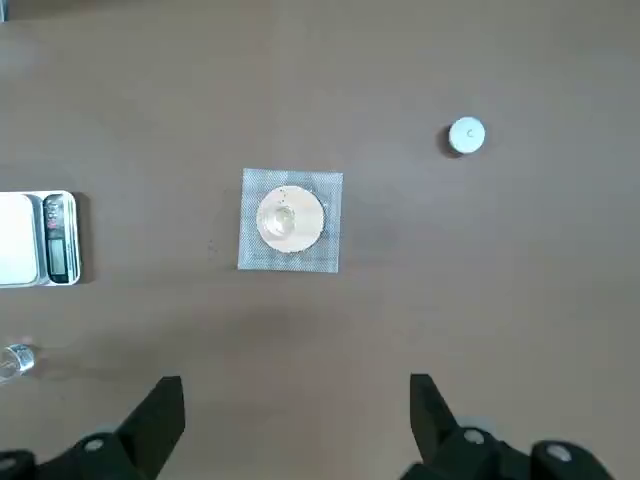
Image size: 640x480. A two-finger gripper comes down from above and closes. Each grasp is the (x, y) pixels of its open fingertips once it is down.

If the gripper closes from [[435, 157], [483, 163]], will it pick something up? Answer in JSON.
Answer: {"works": false, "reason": "slips"}

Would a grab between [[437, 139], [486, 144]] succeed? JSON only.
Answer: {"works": true}

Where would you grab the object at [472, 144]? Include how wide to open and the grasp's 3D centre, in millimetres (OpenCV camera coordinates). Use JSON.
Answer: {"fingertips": [[450, 118], [474, 158]], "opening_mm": 71, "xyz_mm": [213, -156, 582]}

